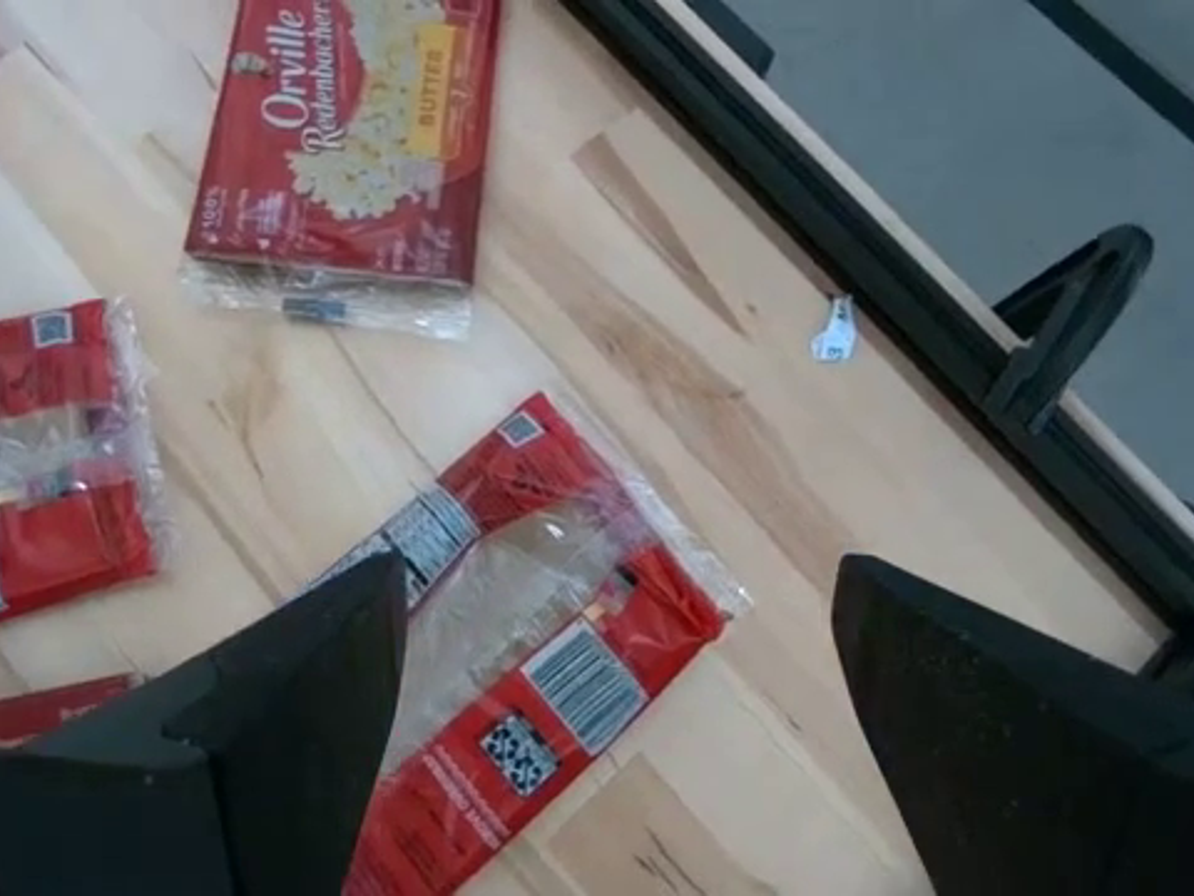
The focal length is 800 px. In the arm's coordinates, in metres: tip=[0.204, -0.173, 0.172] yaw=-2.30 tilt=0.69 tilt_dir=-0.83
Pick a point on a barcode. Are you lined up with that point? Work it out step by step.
Barcode: at (593, 693)
Where the gripper would land, going straight down: (537, 672)
Error right in the image ≈ 0.018 m
Error up in the image ≈ -0.007 m
Image right, in the arm's axes = (cos(yaw), sin(yaw)) = (cos(-2.30), sin(-2.30)) = (-0.666, -0.746)
Image up, in the arm's axes = (-sin(yaw), cos(yaw)) = (0.746, -0.666)
Move = error right × image right + error up × image up = 0.018 × (-0.666, -0.746) + (-0.007) × (0.746, -0.666) = (-0.017, -0.009) m
Target = tip + move = (0.204, -0.173) + (-0.017, -0.009) = (0.187, -0.182) m
Length of the move = √((-0.017)² + (-0.009)²) = 0.019 m
Lined up (within 0.02 m)? 0.019 < 0.02, so yes
